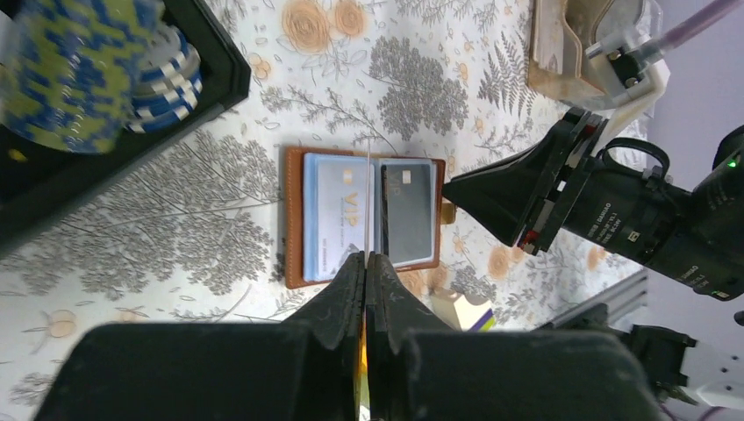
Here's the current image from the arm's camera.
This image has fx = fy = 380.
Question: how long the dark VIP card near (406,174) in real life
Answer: 0.09 metres

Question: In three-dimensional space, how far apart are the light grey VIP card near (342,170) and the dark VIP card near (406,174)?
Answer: 0.06 metres

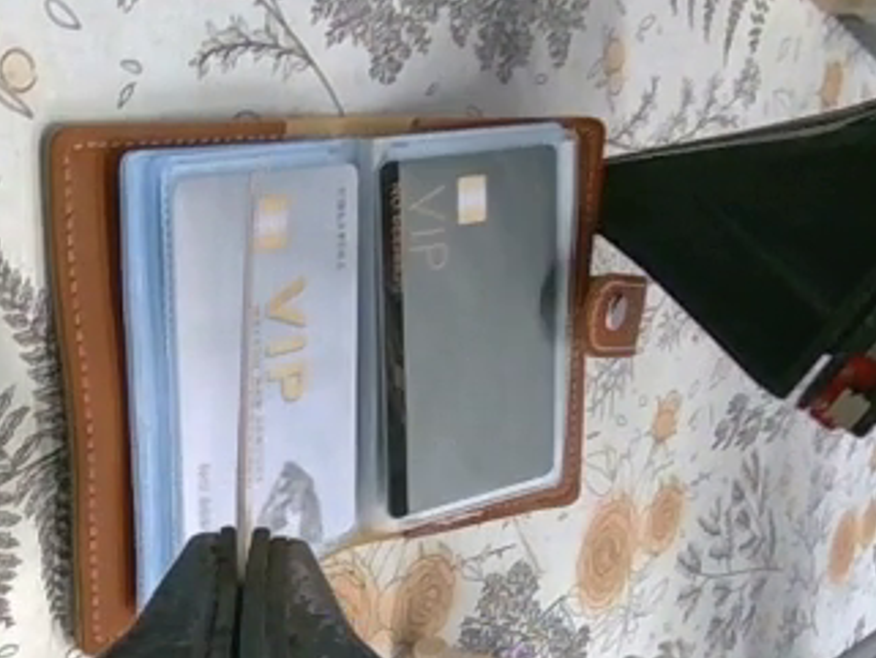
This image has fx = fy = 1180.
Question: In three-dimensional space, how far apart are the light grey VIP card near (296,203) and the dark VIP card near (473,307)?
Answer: 0.06 metres

